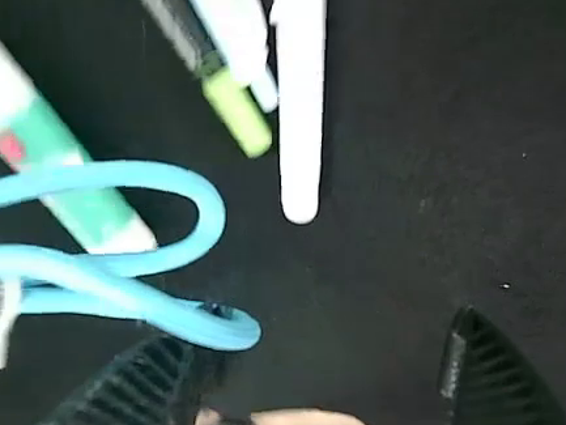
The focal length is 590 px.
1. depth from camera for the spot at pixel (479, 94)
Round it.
7in
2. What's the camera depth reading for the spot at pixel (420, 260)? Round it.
8in
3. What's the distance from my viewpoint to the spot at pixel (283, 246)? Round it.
8in
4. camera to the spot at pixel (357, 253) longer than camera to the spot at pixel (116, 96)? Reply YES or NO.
YES
